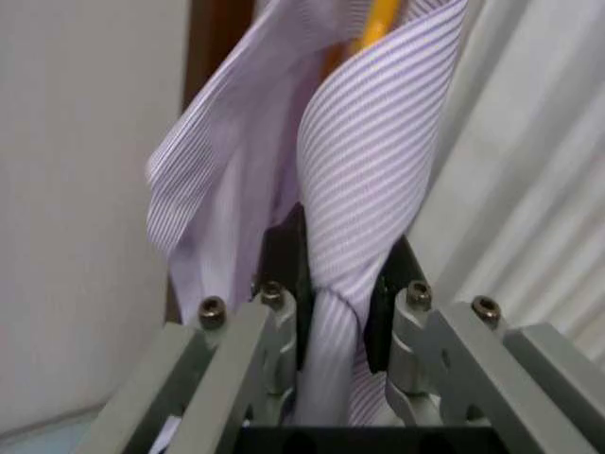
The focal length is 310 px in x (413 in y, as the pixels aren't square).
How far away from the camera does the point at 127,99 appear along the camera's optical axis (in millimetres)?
314

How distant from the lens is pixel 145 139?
0.34 m

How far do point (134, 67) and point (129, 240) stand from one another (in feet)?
0.52

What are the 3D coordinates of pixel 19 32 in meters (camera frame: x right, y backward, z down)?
(-0.237, -0.256, -0.124)

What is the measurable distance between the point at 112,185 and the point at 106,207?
0.071 feet

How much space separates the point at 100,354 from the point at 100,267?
12.2 centimetres

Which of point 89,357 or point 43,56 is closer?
point 43,56

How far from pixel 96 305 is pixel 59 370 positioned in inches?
3.76

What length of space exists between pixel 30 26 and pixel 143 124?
103mm

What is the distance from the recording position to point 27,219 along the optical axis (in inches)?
12.46

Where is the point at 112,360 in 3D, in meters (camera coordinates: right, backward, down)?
(-0.279, -0.453, 0.147)

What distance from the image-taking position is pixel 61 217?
331 mm

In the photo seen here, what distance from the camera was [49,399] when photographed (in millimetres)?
431

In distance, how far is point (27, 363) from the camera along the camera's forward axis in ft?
1.28

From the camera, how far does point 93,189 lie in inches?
13.15

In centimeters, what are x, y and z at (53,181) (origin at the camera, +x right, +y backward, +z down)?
(-25.4, -31.2, -3.7)

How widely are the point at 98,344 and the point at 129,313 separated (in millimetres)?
55

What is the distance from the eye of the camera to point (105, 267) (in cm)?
38.0

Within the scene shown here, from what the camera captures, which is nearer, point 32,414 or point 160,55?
point 160,55

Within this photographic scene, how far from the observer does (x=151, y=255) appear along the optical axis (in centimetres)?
41.1
